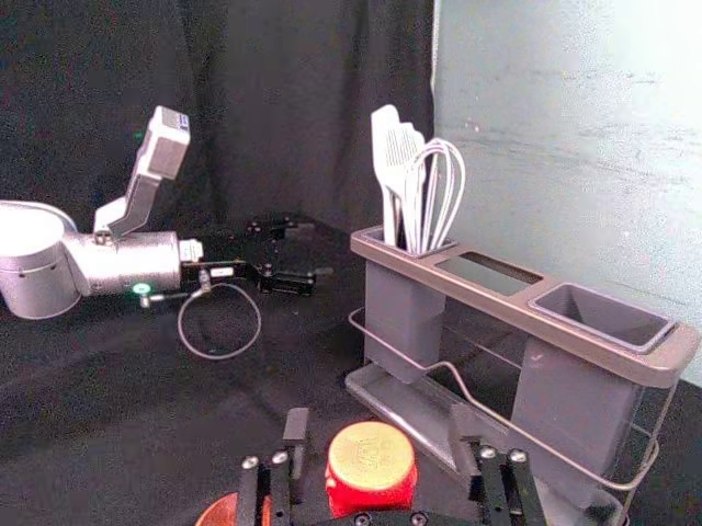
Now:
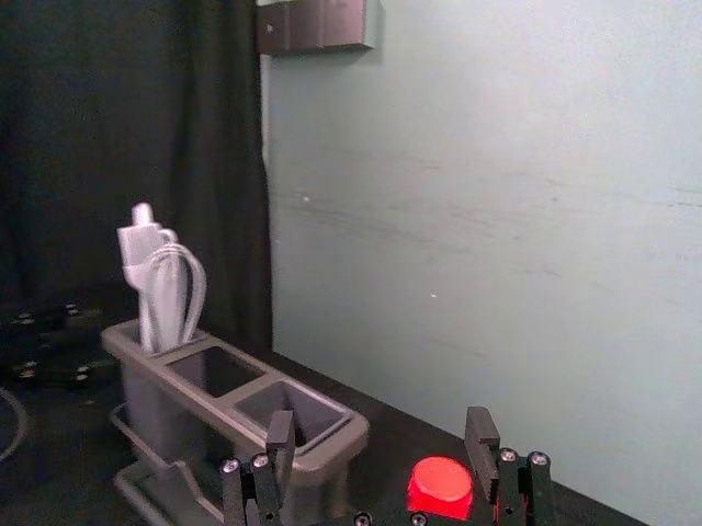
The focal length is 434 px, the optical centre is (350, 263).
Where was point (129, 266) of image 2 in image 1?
[384, 168]
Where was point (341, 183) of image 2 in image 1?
[522, 109]
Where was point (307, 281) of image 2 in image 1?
[470, 217]
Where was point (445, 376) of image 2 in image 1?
hidden
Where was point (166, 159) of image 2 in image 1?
[337, 90]
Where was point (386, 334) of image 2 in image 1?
[561, 276]
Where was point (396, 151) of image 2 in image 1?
[598, 66]
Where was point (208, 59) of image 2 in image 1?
out of view
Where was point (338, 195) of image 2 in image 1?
[516, 123]
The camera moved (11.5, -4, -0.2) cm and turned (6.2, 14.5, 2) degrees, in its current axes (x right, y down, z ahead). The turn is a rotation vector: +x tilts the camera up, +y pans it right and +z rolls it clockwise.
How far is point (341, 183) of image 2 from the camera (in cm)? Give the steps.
Match in image 1: (522, 109)
Lens distortion: small
Without the rotation = (522, 109) rotated by (-6.2, -14.5, -2) degrees = (397, 164)
Parallax in x = 397 - 341 = 56 px
Pixels from centre = 397 - 350 = 47 px
Depth = (focal length · move right - pixels from centre · move ahead) / parallax = (434 · 11.5 - 47 · (-0.2)) / 56 = (4991 - (-9.4)) / 56 = 5000.4 / 56 = 89.3 cm
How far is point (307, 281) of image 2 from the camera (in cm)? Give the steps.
Match in image 1: (470, 217)
Lens distortion: small
Without the rotation = (470, 217) rotated by (-6.2, -14.5, -2) degrees = (356, 263)
Parallax in x = 356 - 307 = 49 px
Pixels from centre = 356 - 350 = 6 px
Depth = (focal length · move right - pixels from centre · move ahead) / parallax = (434 · 11.5 - 6 · (-0.2)) / 49 = (4991 - (-1.2)) / 49 = 4992.2 / 49 = 101.9 cm
